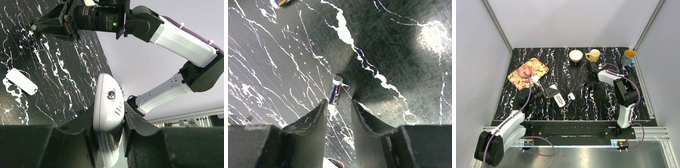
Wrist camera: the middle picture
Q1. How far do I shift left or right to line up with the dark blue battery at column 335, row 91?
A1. Left 0.5 centimetres.

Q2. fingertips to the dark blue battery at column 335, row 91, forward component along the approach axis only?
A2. 0.7 centimetres.

